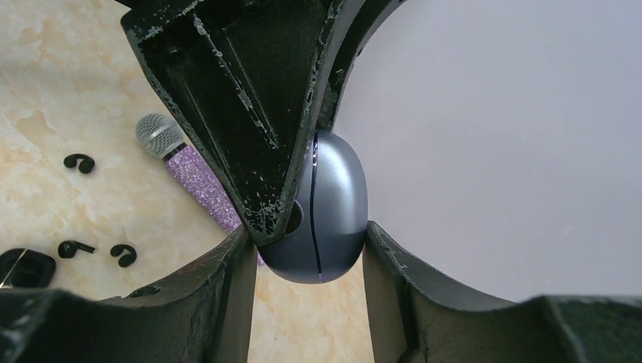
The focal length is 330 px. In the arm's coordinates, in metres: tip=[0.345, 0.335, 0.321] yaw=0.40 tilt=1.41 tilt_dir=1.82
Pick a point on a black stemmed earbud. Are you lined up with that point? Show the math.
Black stemmed earbud: pixel (85, 166)
Spot straight below the gripper: (312, 228)
Gap right in the picture ≈ -0.078 m
Gap up in the picture ≈ 0.131 m
Picture right, in the arm's axes = (cos(yaw), sin(yaw)) = (cos(0.40), sin(0.40)) = (0.921, 0.389)
Picture up, in the arm's axes = (-sin(yaw), cos(yaw)) = (-0.389, 0.921)
Move = gap right × picture right + gap up × picture up = -0.078 × (0.921, 0.389) + 0.131 × (-0.389, 0.921) = (-0.123, 0.090) m
New position = tip + move = (0.345, 0.335) + (-0.123, 0.090) = (0.222, 0.425) m
Distance to move = √((-0.123)² + 0.090²) = 0.152 m
Lined up (within 0.02 m)? 0.152 ≥ 0.02, so no
